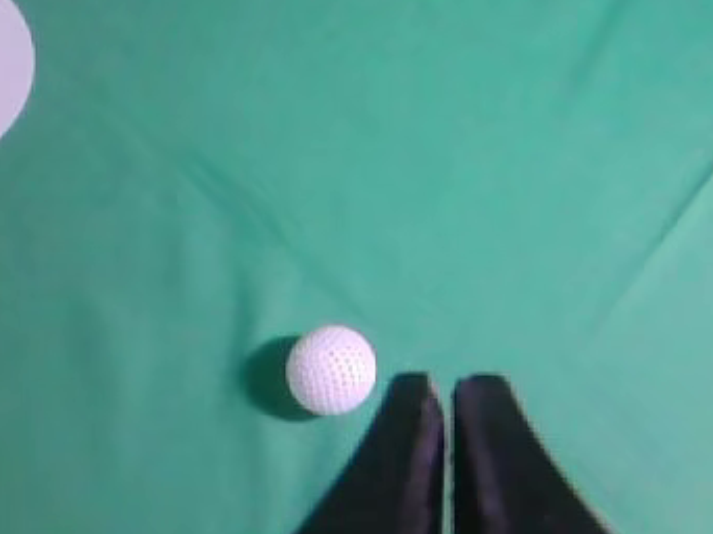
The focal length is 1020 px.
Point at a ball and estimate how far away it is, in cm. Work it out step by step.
Position in the image: (330, 363)
Opposite edges: (286, 370), (376, 370)
Apparent size = 376 - 286 = 90 px
Physical size ≈ 4.0 cm
Distance = focal length × physical size / apparent size = 1020 × 4.0 / 90 = 45.3 cm
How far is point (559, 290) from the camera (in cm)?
51.0
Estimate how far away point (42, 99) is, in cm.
54.7
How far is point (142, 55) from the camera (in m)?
0.559
